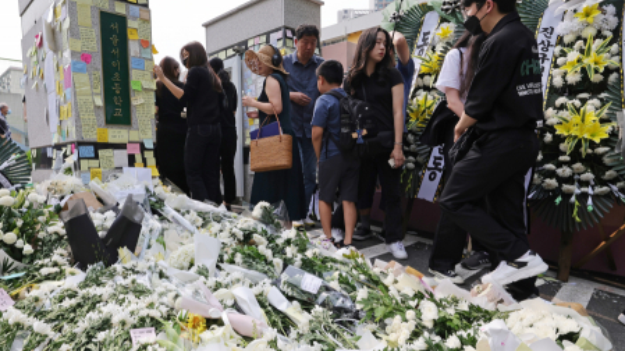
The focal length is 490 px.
> What depth would a depth sensor at the camera report for the person wearing black backpack? Answer in feet.
11.8 feet
> What depth would a depth sensor at the camera report for the spot at pixel (x=581, y=216)? Answer in feet.
9.9 feet
> What depth would a depth sensor at the camera report for the spot at pixel (x=416, y=73)? Answer in feet.
13.2 feet
> What depth would a depth sensor at the camera report for the spot at pixel (x=149, y=319)? Answer in feet.
4.7 feet
> What depth would a depth sensor at the camera report for the spot at pixel (x=370, y=63)? Answer in feet.
11.1 feet
> What is the direct line distance between the spot at pixel (x=149, y=319) and the person wearing black backpack at (x=334, y=153)? Answer in feet.
8.0 feet
